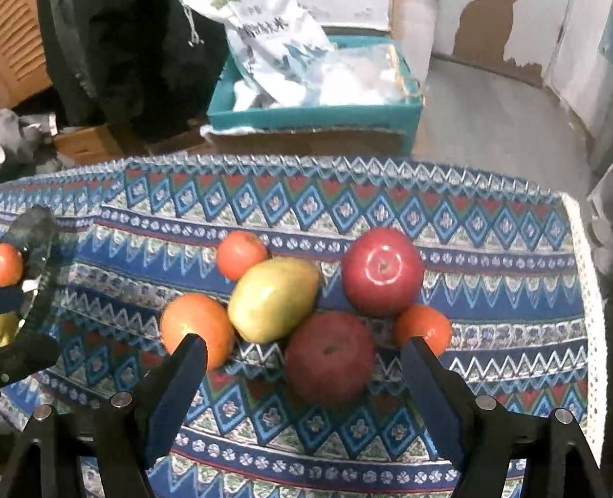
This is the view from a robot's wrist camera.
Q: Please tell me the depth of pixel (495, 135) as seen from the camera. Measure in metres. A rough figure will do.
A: 0.90 meters
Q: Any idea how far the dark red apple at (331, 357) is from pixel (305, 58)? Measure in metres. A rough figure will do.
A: 0.50 meters
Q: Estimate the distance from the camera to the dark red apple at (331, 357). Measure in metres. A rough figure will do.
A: 0.20 meters
